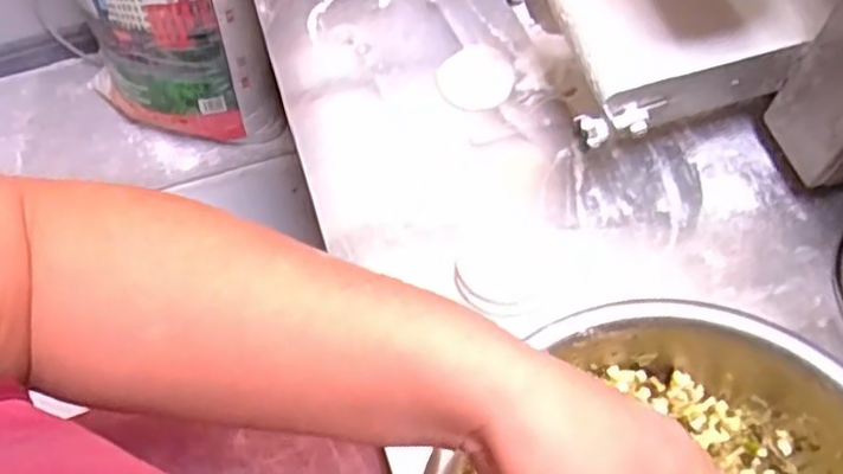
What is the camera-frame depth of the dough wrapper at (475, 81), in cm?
71.6
